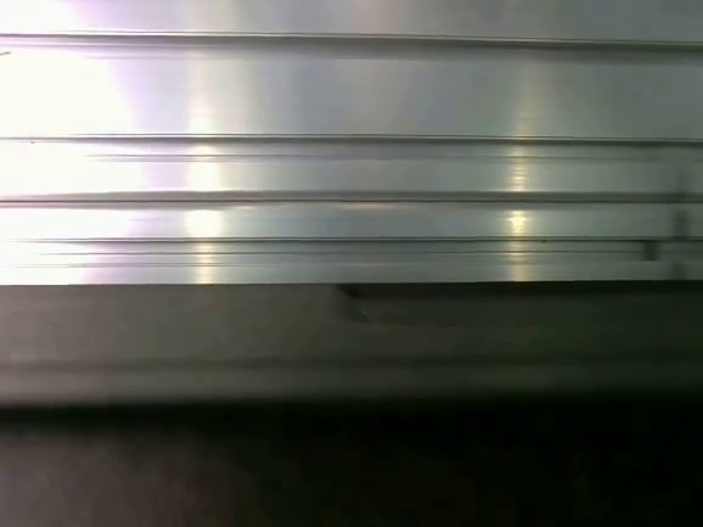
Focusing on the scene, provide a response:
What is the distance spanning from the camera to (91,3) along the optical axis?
0.181m

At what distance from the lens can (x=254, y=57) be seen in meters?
0.185

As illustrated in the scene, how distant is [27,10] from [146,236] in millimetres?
94

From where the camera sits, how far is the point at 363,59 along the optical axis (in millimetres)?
186

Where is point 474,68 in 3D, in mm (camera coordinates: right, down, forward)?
(49, -77, 188)

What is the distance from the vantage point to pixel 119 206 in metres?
0.202

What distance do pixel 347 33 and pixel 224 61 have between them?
48 mm

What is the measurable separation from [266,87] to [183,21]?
39mm

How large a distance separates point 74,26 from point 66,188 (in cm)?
6.2

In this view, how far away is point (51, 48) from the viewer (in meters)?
0.184

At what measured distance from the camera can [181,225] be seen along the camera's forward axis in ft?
0.671

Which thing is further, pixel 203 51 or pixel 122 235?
pixel 122 235

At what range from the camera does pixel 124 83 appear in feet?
0.607

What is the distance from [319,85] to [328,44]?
0.64 inches

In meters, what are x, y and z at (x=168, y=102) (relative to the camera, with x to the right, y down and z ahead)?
(-0.071, -0.062, 0.186)

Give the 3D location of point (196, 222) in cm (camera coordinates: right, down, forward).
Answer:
(-6.6, -1.7, 20.4)

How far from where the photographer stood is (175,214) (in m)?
0.204

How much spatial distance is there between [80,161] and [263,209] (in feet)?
0.246

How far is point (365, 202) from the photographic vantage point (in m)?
0.203
